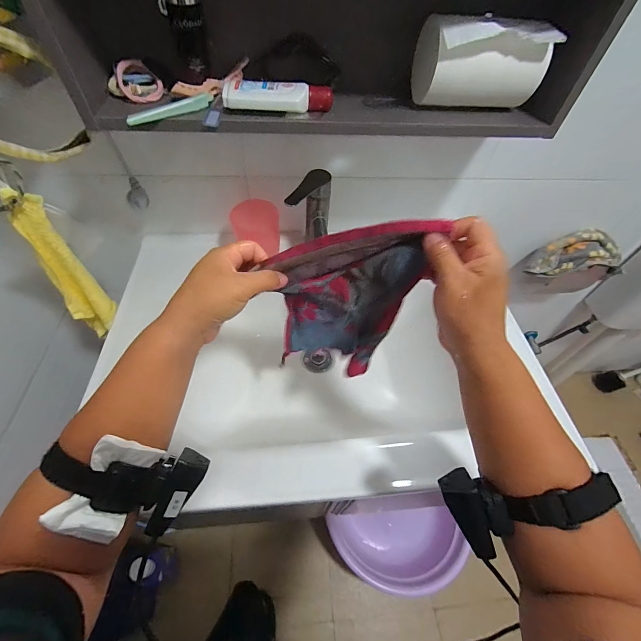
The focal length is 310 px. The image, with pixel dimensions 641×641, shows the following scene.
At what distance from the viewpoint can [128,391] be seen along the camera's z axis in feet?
0.833

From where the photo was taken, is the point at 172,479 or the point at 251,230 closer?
the point at 172,479

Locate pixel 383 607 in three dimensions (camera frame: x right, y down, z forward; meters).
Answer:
(0.199, 0.909, 0.995)

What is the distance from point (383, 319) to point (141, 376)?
25.9 cm

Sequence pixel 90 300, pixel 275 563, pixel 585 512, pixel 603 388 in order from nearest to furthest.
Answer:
1. pixel 585 512
2. pixel 90 300
3. pixel 275 563
4. pixel 603 388

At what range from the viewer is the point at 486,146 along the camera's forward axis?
23.05 inches

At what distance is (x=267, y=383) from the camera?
2.082ft

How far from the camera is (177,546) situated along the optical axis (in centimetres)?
98.5

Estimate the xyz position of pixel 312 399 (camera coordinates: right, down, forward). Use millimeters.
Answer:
(-17, 158, 630)

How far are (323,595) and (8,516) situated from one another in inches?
41.67

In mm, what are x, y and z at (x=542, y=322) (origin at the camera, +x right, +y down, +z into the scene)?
(786, 6, 1110)

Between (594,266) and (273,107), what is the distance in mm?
815

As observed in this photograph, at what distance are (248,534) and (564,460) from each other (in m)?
1.092

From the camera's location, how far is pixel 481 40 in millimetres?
357

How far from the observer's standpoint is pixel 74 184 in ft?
1.799

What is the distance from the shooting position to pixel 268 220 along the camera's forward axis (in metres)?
0.595

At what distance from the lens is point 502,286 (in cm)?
26.9

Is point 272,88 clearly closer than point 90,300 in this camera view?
Yes

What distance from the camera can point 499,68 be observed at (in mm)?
388

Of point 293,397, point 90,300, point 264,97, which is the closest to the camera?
point 264,97

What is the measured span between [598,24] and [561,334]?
1022 millimetres

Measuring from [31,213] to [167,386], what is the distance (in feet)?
1.119

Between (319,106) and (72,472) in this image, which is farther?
(319,106)
